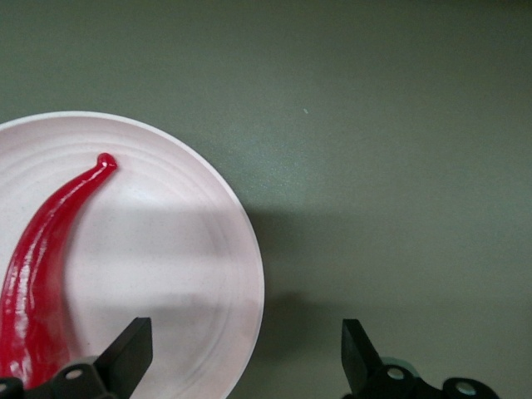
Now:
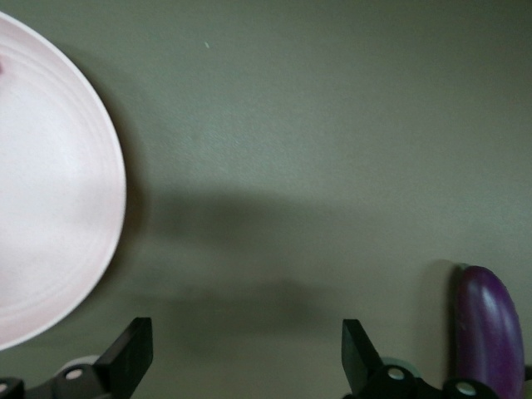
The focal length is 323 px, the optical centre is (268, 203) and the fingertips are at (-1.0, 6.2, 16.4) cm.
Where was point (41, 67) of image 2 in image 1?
[158, 160]
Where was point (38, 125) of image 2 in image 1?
[158, 215]
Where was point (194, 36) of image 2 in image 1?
[293, 106]
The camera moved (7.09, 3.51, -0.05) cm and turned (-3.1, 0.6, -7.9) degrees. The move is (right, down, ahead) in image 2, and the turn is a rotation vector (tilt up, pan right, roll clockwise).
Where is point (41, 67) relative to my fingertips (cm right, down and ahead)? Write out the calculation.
In image 1: (158, 160)
Lens distortion: small
Without the rotation = (158, 160) rotated by (3.1, -0.6, 7.9) degrees = (161, 127)
Parallax in x = 161 - 41 = 120 px
Pixels from centre = 161 - 268 = -107 px
Depth = (focal length * move right - pixels from centre * move ahead) / parallax = (323 * 7.09 - (-107) * (-0.05)) / 120 = (2290.07 - 5.35) / 120 = 2284.72 / 120 = 19.0 cm
Right of the camera ≈ -13.5 cm
Down from the camera ≈ -8.1 cm
From the fingertips = (right, down, depth) - fingertips = (-13.5, -8.1, 19.0) - (-1.0, 6.2, 16.4) = (-12.5, -14.3, 2.6) cm
Between the fingers? no
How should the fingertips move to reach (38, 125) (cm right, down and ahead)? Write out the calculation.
In image 1: (158, 215)
Lens distortion: small
Without the rotation = (158, 215) rotated by (3.1, -0.6, 7.9) degrees = (155, 182)
Parallax in x = 155 - 38 = 117 px
Pixels from centre = 155 - 268 = -113 px
Depth = (focal length * move right - pixels from centre * move ahead) / parallax = (323 * 7.09 - (-113) * (-0.05)) / 117 = (2290.07 - 5.65) / 117 = 2284.42 / 117 = 19.5 cm
Right of the camera ≈ -14.1 cm
Down from the camera ≈ -4.7 cm
From the fingertips = (right, down, depth) - fingertips = (-14.1, -4.7, 19.5) - (-1.0, 6.2, 16.4) = (-13.1, -10.9, 3.1) cm
Between the fingers? no
